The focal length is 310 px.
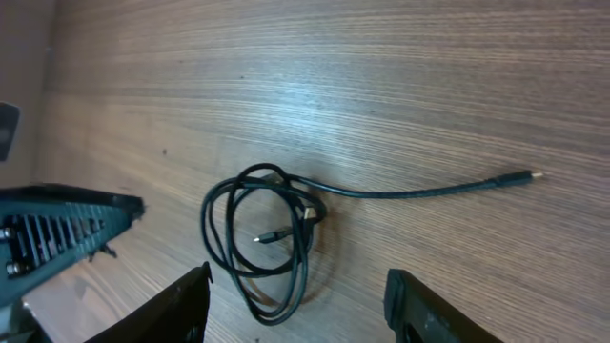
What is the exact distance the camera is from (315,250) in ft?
1.009

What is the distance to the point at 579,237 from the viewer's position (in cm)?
20.1

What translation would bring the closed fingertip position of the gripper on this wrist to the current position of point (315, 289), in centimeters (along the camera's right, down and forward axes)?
(1.3, 8.3, 21.2)

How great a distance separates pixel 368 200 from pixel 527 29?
6.89 inches

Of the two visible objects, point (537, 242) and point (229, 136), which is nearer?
point (537, 242)

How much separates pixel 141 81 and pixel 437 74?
44.2 cm

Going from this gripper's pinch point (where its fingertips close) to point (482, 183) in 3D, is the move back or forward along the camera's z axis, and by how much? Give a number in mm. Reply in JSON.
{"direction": "forward", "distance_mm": 134}

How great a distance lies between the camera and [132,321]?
6.0 centimetres

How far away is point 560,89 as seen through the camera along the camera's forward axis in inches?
8.22

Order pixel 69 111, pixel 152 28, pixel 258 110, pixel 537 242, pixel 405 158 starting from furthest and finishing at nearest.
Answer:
pixel 69 111
pixel 152 28
pixel 258 110
pixel 405 158
pixel 537 242

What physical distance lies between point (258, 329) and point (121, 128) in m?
0.399

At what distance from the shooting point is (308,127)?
1.043 ft

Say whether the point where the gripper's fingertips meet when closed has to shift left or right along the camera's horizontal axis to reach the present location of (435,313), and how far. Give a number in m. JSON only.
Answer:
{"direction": "right", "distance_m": 0.028}

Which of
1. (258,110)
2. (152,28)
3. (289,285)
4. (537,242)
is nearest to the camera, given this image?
(537,242)

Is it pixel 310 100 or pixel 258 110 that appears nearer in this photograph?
pixel 310 100

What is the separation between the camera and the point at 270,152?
1.126 ft

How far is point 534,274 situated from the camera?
8.39 inches

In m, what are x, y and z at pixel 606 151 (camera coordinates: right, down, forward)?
(0.195, -0.012, 0.196)

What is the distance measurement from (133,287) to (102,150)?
0.250m

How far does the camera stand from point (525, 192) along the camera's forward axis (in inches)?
8.56

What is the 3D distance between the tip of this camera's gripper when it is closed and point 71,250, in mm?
184

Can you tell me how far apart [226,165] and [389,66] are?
0.717 ft

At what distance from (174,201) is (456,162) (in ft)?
1.176

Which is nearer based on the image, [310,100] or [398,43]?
[398,43]

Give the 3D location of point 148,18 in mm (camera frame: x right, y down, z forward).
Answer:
(-245, -243, 489)

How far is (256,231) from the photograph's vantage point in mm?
349

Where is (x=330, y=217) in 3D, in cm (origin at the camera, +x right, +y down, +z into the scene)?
(2.7, 4.5, 30.0)
